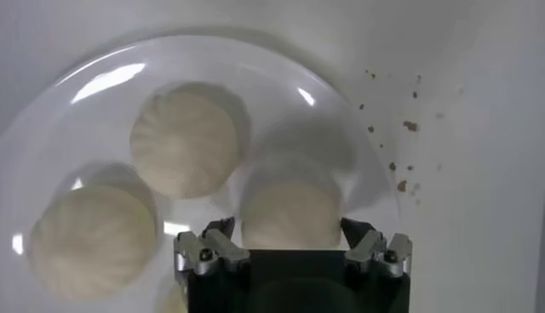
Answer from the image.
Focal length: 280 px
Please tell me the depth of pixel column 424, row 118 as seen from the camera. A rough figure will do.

26 centimetres

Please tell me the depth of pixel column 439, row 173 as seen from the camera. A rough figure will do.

26 centimetres

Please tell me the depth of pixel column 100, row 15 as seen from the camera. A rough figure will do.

23 centimetres

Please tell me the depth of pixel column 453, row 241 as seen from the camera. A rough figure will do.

27 centimetres

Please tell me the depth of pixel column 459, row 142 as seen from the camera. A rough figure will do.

27 centimetres

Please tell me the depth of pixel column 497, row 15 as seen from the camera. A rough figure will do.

27 centimetres

